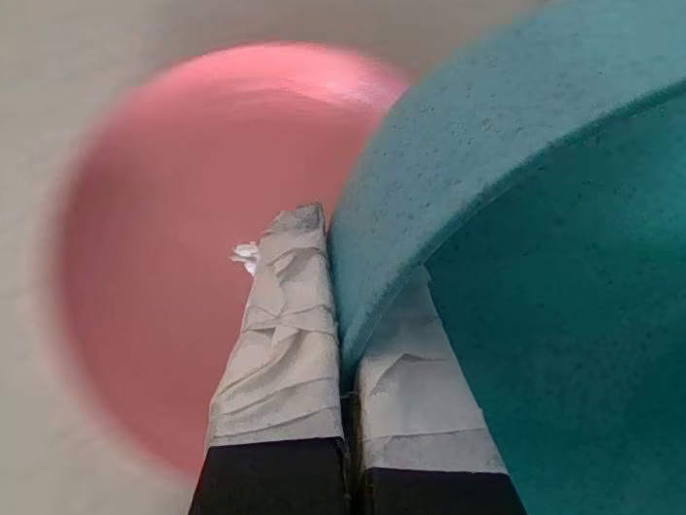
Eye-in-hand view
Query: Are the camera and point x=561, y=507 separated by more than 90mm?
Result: yes
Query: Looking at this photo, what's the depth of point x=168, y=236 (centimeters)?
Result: around 29.0cm
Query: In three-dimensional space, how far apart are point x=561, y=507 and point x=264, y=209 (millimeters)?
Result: around 175mm
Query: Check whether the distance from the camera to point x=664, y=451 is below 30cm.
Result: yes
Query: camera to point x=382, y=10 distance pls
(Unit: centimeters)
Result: around 30.2cm
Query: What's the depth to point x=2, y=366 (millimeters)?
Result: around 294mm
